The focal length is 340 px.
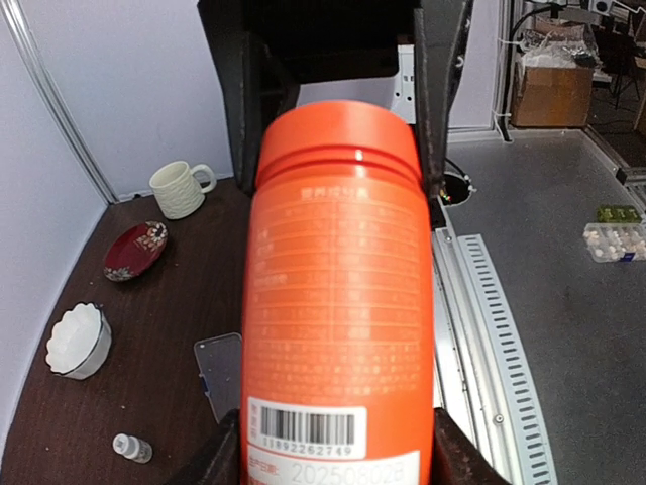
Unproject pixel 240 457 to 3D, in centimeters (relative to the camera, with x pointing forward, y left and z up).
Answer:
(7.1, 2.2, -5.0)

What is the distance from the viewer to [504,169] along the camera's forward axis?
0.595 meters

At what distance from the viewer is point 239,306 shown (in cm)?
48.1

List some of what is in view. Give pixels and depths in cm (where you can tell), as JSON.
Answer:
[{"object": "red dish", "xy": [136, 250], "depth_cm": 60.3}, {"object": "white bowl", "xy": [77, 341], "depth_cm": 46.6}, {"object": "cream mug", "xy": [180, 188], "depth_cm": 61.0}, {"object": "flat clear lid", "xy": [217, 375]}]

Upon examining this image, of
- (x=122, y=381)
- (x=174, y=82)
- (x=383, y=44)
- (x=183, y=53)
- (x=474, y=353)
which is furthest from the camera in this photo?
(x=174, y=82)

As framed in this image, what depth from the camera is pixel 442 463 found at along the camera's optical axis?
0.215 feet

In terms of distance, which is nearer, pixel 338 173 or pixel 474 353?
pixel 338 173

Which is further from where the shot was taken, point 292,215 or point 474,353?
point 474,353

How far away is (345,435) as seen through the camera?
61 mm

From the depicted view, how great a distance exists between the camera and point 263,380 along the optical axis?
70mm

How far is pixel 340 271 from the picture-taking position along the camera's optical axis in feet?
0.231

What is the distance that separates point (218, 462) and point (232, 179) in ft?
2.331

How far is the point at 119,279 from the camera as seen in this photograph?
53.9 centimetres

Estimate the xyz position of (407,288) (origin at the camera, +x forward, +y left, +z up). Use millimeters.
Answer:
(74, -17, -8)

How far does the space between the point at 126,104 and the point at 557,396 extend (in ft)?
3.117

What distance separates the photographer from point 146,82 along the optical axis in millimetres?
604

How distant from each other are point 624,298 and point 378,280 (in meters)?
0.515
